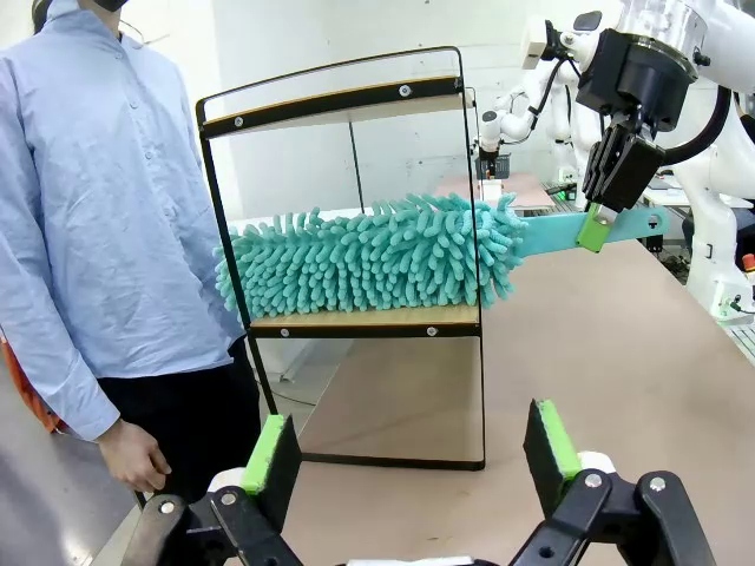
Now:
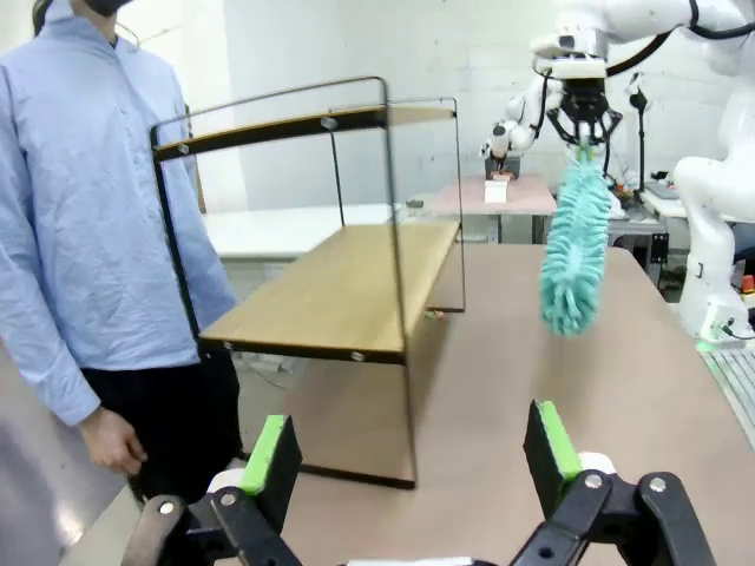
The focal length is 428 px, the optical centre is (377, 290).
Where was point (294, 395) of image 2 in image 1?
[333, 389]
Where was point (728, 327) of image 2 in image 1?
[736, 303]
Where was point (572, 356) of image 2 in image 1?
[603, 335]
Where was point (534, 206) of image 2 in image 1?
[530, 202]
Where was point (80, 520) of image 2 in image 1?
[88, 546]
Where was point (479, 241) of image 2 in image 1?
hidden
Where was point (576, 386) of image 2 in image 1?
[613, 361]
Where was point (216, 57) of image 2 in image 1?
[206, 65]
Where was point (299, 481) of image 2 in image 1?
[357, 476]
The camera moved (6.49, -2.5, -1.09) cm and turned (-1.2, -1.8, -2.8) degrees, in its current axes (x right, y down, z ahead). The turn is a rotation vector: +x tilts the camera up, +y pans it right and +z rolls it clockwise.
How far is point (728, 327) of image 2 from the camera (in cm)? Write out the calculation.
Same point in image 1: (736, 303)
Lens distortion: too large to triangulate
Estimated depth ≈ 69.4 cm
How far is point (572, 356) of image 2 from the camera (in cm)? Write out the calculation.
Same point in image 1: (603, 335)
Lens distortion: too large to triangulate
Estimated depth ≈ 56.7 cm
